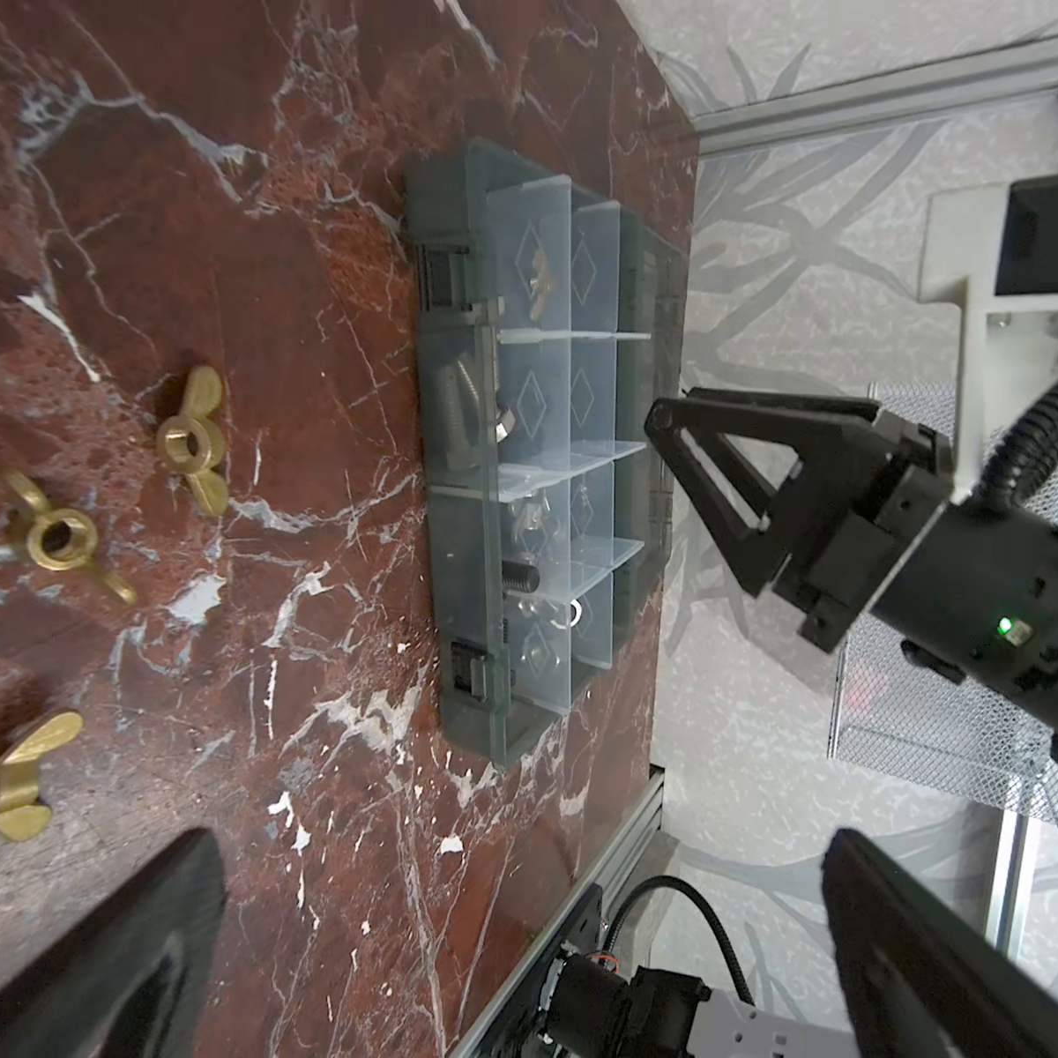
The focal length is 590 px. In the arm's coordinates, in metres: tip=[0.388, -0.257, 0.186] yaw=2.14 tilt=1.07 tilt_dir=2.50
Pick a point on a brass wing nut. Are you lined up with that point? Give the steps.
Brass wing nut: at (5, 777)
Where the gripper would land if lowered straight down: (41, 661)
Offset right in the image ≈ -0.015 m
Offset up in the image ≈ -0.025 m
Image right, in the arm's axes = (cos(yaw), sin(yaw)) = (cos(2.14), sin(2.14)) = (-0.539, 0.842)
Image up, in the arm's axes = (-sin(yaw), cos(yaw)) = (-0.842, -0.539)
Move = offset right · image right + offset up · image up = -0.015 · (-0.539, 0.842) + (-0.025) · (-0.842, -0.539) = (0.029, 0.001) m
New position = tip + move = (0.388, -0.257) + (0.029, 0.001) = (0.417, -0.256) m
Distance to move = √(0.029² + 0.001²) = 0.029 m
Lined up (within 0.02 m)? 0.029 ≥ 0.02, so no
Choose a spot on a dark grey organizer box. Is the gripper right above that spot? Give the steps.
Dark grey organizer box: at (552, 302)
Where the gripper would land if lowered straight down: (41, 661)
Offset right in the image ≈ 0.222 m
Offset up in the image ≈ 0.126 m
Image right, in the arm's axes = (cos(yaw), sin(yaw)) = (cos(2.14), sin(2.14)) = (-0.539, 0.842)
Image up, in the arm's axes = (-sin(yaw), cos(yaw)) = (-0.842, -0.539)
Move = offset right · image right + offset up · image up = 0.222 · (-0.539, 0.842) + 0.126 · (-0.842, -0.539) = (-0.226, 0.119) m
New position = tip + move = (0.388, -0.257) + (-0.226, 0.119) = (0.162, -0.138) m
Distance to move = √((-0.226)² + 0.119²) = 0.255 m
Lined up (within 0.02 m)? 0.255 ≥ 0.02, so no
